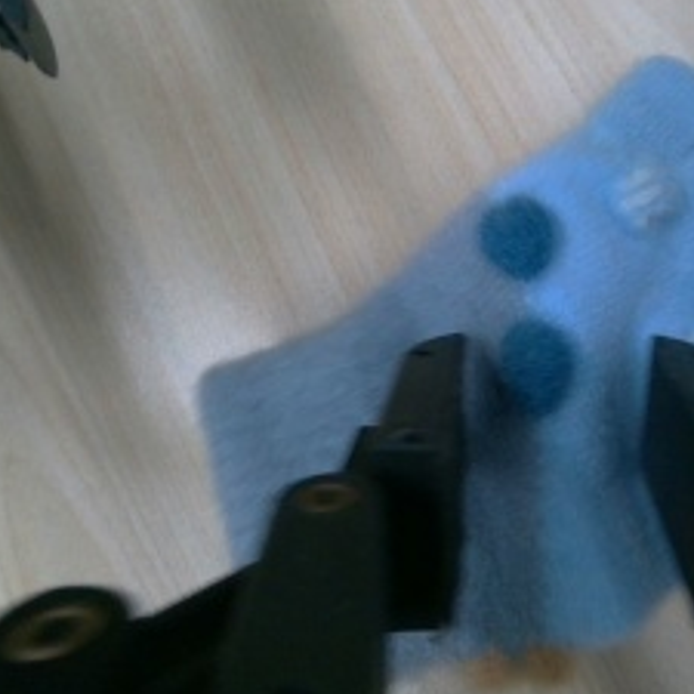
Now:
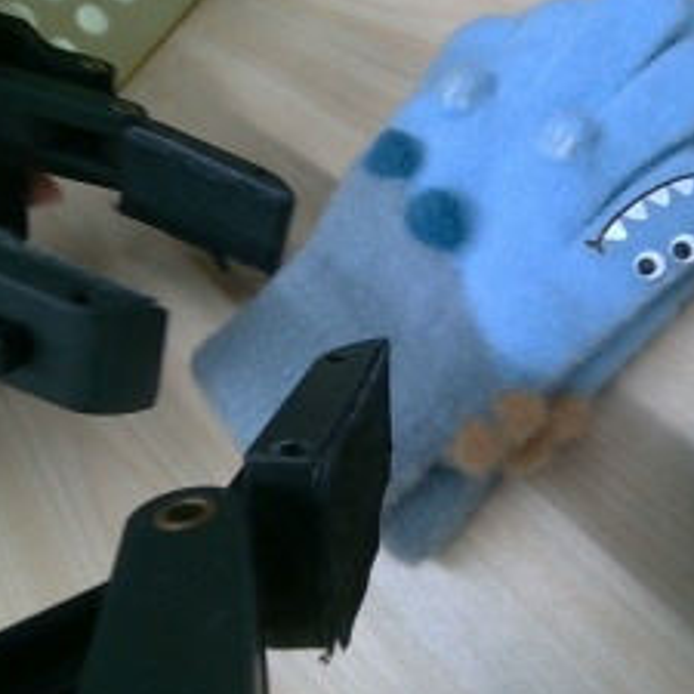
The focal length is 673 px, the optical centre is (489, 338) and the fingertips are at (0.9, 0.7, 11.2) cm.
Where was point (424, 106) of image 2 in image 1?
[588, 180]
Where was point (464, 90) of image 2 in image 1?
[652, 209]
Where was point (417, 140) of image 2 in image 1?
[558, 228]
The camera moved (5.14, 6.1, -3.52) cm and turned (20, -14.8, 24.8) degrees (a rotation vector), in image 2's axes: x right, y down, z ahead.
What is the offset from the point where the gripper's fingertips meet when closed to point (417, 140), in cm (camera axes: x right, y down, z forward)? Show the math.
Same point in image 1: (558, 228)
Lens distortion: small
With the camera's turn undone = (558, 228) rotated by (-20, 14.8, -24.8) degrees = (733, 400)
Disparity in x = 733 - 417 = 316 px
Pixels from centre = 733 - 489 = 244 px
Depth = (focal length × move right - pixels from centre × move ahead) / disparity = (673 × 5.14 - 244 × (-3.52)) / 316 = (3459.22 - (-858.88)) / 316 = 4318.1 / 316 = 13.7 cm
Right of the camera = (x - centre x) × depth / focal length = (417 - 489) × 13.7 / 673 = -1.5 cm
Down from the camera = (y - centre y) × depth / focal length = (140 - 338) × 13.7 / 673 = -4.0 cm
From the fingertips = (right, down, depth) - fingertips = (-1.5, -4.0, 13.7) - (0.9, 0.7, 11.2) = (-2.4, -4.7, 2.5) cm
Would closing now pinch that exact spot? no
